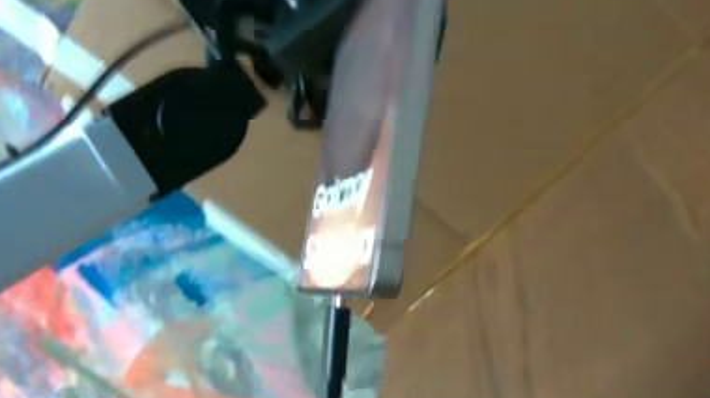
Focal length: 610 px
Input: Taking depth into account, what's the distance between the spot at column 654, row 369 and the spot at column 75, row 385? Measure in centimeters. Return JSON.
Output: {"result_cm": 102.3}
Input: Taking depth into account, what's the distance between the spot at column 544, row 109 and the spot at column 518, row 391? Measure in centimeters. Return JSON.
Output: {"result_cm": 36.4}
Input: Taking depth into account, what's the distance between the spot at column 292, row 135 and the spot at column 81, row 135? Measure in centimeters. Return JSON.
Output: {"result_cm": 51.4}
